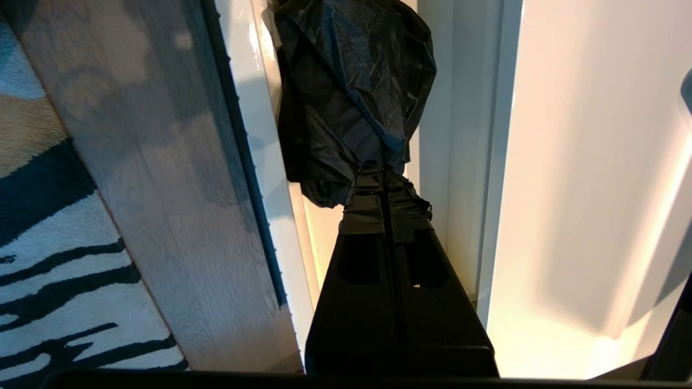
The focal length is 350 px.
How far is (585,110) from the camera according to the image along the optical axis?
26.7 centimetres

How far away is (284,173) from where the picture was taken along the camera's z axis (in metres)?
0.220

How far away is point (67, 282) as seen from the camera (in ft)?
2.054

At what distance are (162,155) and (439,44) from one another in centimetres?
48.0

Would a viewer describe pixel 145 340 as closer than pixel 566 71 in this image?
No

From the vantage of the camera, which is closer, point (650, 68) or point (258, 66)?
point (258, 66)

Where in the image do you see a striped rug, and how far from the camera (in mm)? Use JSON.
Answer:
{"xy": [48, 270], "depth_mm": 608}

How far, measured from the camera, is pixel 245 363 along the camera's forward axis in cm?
83.7

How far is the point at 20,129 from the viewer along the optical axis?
512mm

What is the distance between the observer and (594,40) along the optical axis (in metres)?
0.242

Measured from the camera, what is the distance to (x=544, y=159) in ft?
0.904

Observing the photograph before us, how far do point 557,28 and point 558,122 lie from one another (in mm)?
69

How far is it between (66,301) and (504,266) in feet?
2.457

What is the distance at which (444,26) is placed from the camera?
0.321 metres

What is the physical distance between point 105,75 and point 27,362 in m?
0.579

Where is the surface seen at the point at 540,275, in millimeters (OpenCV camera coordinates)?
(187, 77, 338)

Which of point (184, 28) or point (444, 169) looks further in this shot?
point (184, 28)

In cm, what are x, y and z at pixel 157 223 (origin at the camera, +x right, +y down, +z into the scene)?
(-34.6, 5.0, 63.2)
